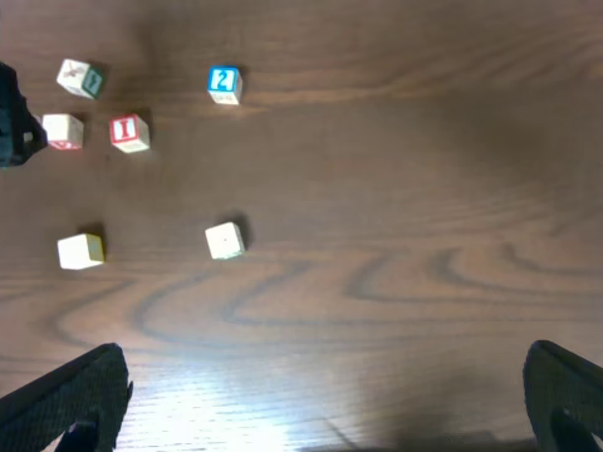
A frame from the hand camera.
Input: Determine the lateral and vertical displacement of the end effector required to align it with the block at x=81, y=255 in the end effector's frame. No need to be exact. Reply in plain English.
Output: Aligning the claw with the block at x=81, y=255 in the end effector's frame takes 249 mm to the left and 134 mm down.
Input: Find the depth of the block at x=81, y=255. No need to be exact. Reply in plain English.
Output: It's roughly 422 mm from the lens.
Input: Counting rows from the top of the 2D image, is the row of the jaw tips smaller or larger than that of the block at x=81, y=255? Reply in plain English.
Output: The row number is larger for the jaw tips.
